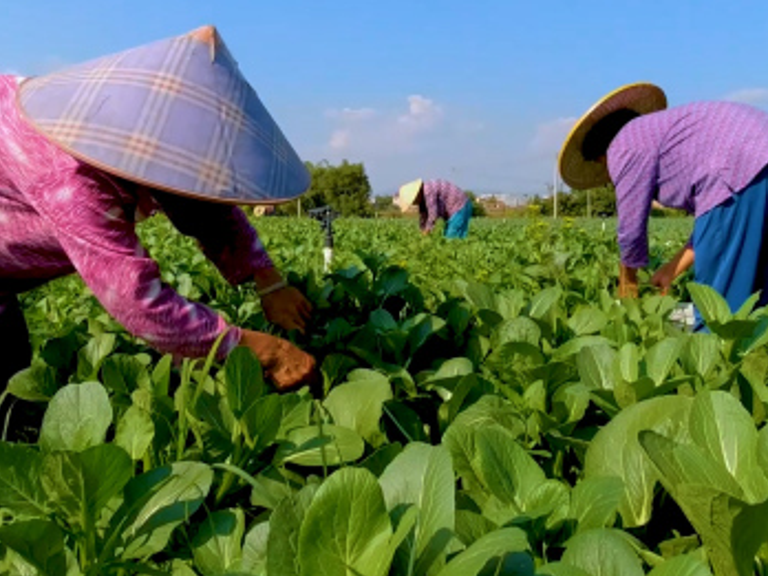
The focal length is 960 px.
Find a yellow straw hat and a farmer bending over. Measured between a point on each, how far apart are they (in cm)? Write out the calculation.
Yellow straw hat: pixel (588, 124), depth ≈ 265.7 cm
Farmer bending over: pixel (20, 226), depth ≈ 144.0 cm
Offset across the image ≈ 114.7 cm
Depth offset = 265.7 − 144.0 = 121.7 cm
Straight-line distance = √(offset across the image² + depth offset²) = √(114.7² + 121.7²) = 167.2 cm
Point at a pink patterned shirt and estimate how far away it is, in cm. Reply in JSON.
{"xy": [9, 215], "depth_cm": 144.0}
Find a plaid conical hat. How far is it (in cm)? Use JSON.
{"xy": [168, 122], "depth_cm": 127.4}
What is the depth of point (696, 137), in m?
2.246
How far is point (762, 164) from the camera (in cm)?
215.5
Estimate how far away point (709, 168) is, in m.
2.215
